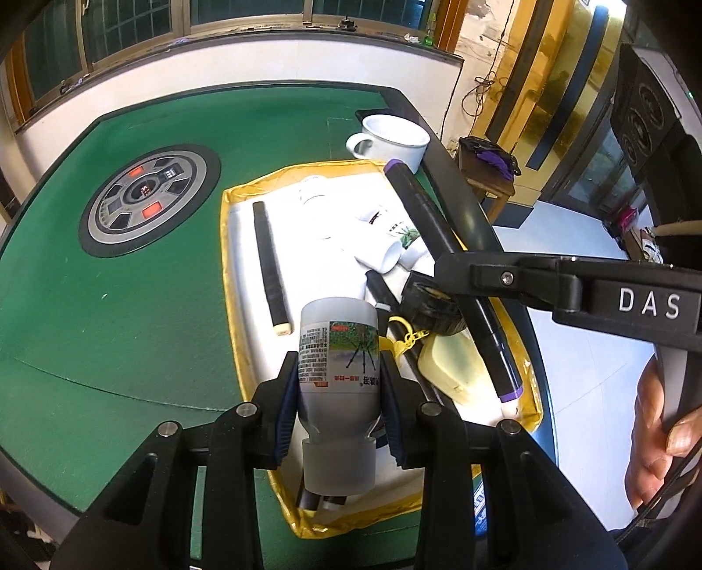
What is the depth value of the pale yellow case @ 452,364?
16.8 cm.

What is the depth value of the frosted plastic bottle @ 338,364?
9.4 cm.

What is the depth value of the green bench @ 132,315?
19.5 cm.

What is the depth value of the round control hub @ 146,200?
26.8 cm.

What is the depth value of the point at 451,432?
6.4 cm.

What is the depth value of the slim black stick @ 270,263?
22.1 cm.

